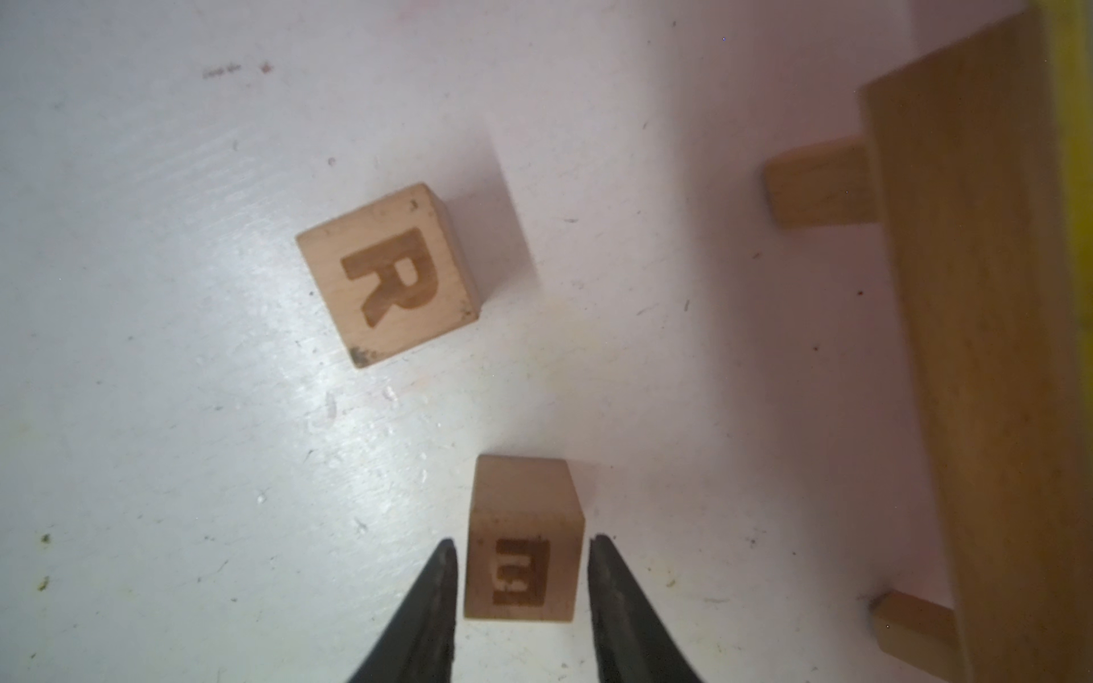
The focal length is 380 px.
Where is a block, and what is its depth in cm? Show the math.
Position in the image: (385, 259)
Edges: (325, 303), (458, 246)
Span in pixels = √((458 − 325)² + (303 − 246)²) = 145 px
Actual span ≈ 3.1 cm
Distance from the camera = focal length × actual span / span in pixels = 380 × 3.1 / 145 = 8.1 cm
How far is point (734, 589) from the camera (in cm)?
13.9
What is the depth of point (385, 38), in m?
0.099
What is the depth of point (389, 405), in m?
0.118
